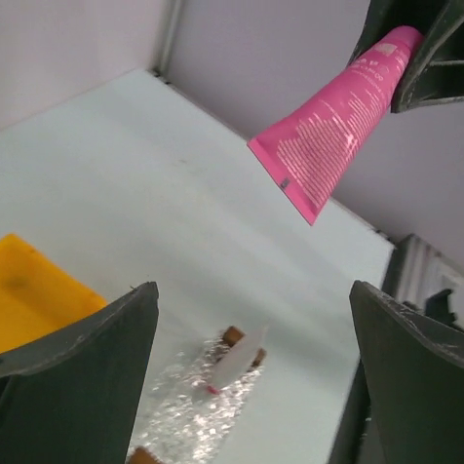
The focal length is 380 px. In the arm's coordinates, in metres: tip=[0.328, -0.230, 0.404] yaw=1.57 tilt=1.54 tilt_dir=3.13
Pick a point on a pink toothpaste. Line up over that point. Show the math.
Pink toothpaste: at (307, 150)
Spot straight below the gripper: (134, 444)
Error right in the image ≈ 0.019 m
Error up in the image ≈ 0.061 m
Image right, in the arm's axes = (cos(yaw), sin(yaw)) = (cos(1.57), sin(1.57)) = (0.001, 1.000)
Image up, in the arm's axes = (-sin(yaw), cos(yaw)) = (-1.000, 0.001)
Move = error right × image right + error up × image up = 0.019 × (0.001, 1.000) + 0.061 × (-1.000, 0.001) = (-0.061, 0.019) m
Target = tip + move = (0.328, -0.230) + (-0.061, 0.019) = (0.267, -0.211) m
Length of the move = √((-0.061)² + 0.019²) = 0.064 m
Lined up already (within 0.02 m)? 0.064 ≥ 0.02, so no
